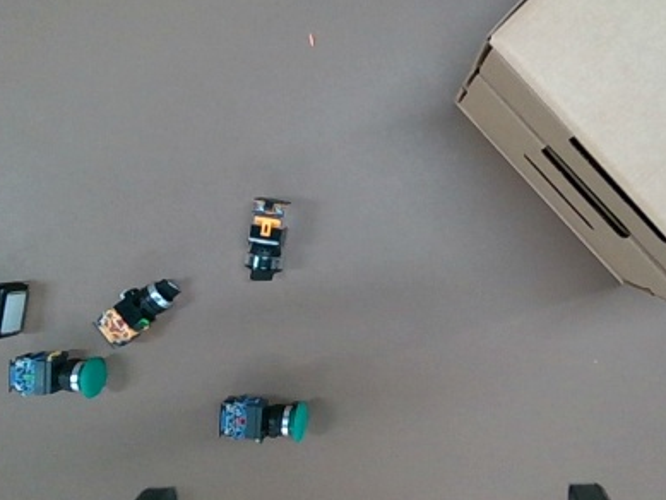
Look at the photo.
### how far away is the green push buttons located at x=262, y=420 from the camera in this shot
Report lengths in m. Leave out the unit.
0.636

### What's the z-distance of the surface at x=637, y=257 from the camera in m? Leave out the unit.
0.476

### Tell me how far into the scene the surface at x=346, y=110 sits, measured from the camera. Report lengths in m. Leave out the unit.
0.633

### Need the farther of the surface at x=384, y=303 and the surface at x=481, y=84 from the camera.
surface at x=384, y=303

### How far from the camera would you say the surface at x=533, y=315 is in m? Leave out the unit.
0.630

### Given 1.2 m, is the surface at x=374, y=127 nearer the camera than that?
Yes

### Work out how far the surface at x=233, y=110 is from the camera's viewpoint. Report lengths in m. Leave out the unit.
0.643

